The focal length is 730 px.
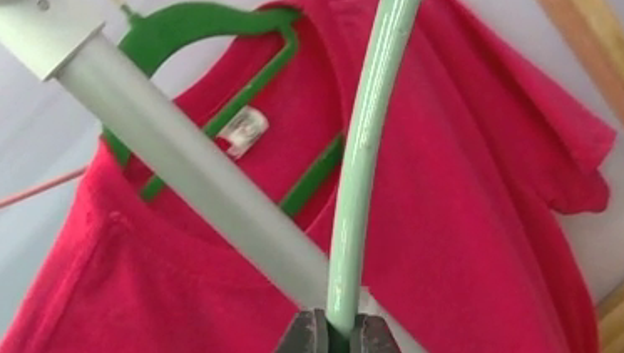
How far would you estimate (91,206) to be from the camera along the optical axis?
0.351 metres

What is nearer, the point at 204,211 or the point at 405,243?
the point at 204,211

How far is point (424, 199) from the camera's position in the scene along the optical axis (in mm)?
459

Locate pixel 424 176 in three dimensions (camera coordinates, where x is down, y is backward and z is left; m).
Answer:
(0.000, -0.461, -0.072)

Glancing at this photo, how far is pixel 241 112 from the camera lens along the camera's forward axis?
41.8 cm

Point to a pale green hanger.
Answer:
[388,49]

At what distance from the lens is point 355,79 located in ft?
1.462

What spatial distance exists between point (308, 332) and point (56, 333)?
0.247 metres

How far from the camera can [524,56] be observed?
1.811 feet

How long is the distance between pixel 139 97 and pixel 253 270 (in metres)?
0.185

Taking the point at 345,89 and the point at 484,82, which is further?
the point at 484,82

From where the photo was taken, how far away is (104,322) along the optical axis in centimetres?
34.6

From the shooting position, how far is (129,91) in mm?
220

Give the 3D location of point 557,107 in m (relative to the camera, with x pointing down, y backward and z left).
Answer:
(-0.051, -0.537, -0.184)

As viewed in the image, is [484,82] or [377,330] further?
[484,82]

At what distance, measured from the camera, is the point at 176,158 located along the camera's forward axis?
0.740 feet

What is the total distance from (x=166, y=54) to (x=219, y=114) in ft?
0.141
